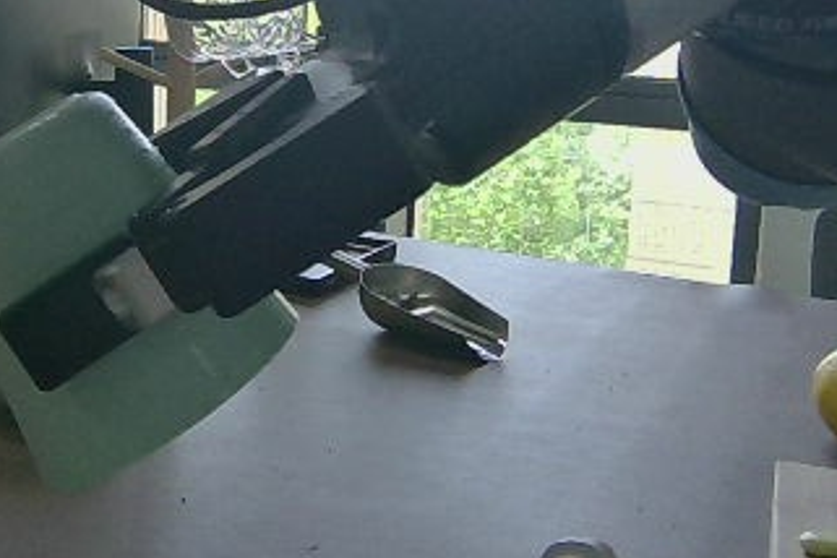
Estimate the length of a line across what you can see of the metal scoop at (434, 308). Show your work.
Actual size ≈ 13.7 cm
Opposite edges: (358, 285), (508, 330)
Apparent size = √((508 - 358)² + (330 - 285)²) = 157 px
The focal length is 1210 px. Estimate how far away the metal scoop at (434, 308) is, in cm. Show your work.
Depth = focal length × actual size / apparent size = 1210 × 13.7 / 157 = 105.6 cm
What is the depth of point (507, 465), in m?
0.80
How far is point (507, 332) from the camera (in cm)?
105.7
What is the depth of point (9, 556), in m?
0.66
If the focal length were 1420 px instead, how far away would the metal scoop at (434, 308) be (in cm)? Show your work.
Depth = focal length × actual size / apparent size = 1420 × 13.7 / 157 = 123.9 cm
